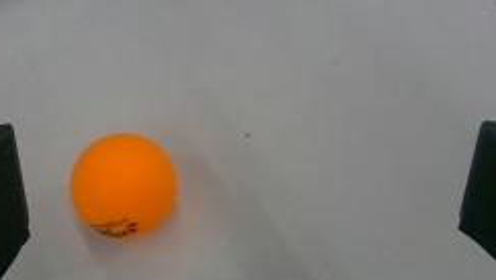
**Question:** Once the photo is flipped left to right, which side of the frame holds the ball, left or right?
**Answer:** Right.

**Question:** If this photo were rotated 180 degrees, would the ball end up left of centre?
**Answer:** No.

